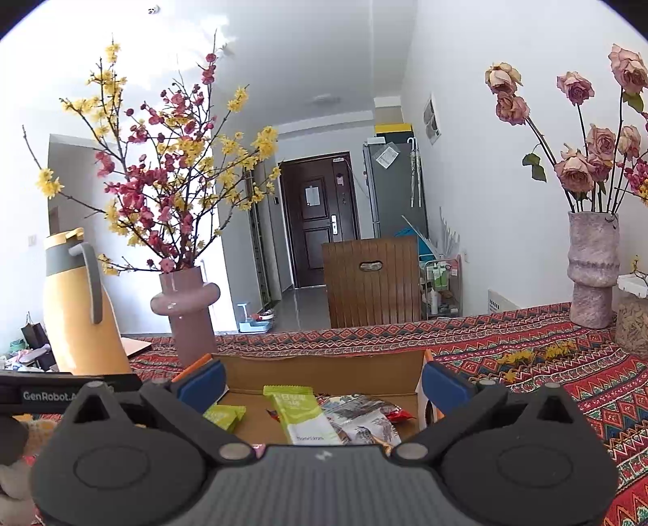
**From this vantage point, how far off is the long green packet at (304, 414)?**
Depth: 26 cm.

**Which is the more faraway one, point (256, 378) or point (133, 313)?**
Point (133, 313) is deeper.

**How far back from the lens is the box at (324, 370)?**
Somewhere near 40 cm.

